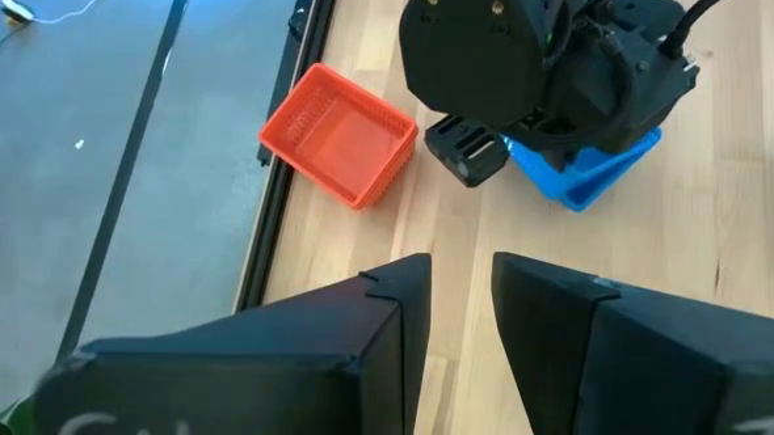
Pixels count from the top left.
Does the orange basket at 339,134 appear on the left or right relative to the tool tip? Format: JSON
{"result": "left"}
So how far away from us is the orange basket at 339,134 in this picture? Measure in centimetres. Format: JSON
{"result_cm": 53}
